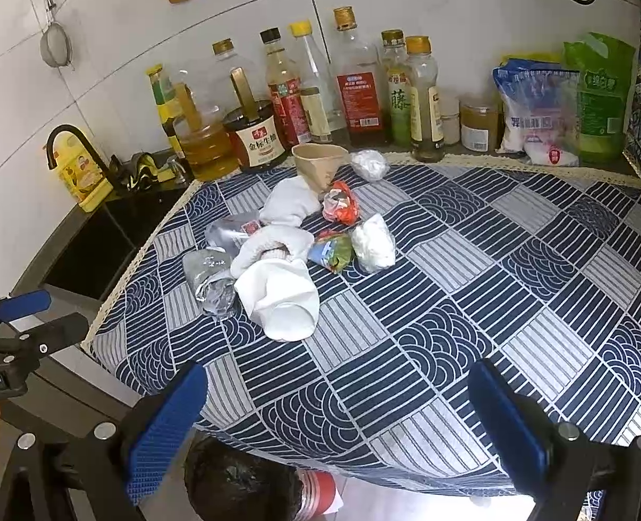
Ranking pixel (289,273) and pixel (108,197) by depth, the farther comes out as pixel (108,197).
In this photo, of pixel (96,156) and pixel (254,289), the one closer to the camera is pixel (254,289).
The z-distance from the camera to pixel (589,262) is 28.1 centimeters.
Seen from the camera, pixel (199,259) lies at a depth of 36.4 centimeters.
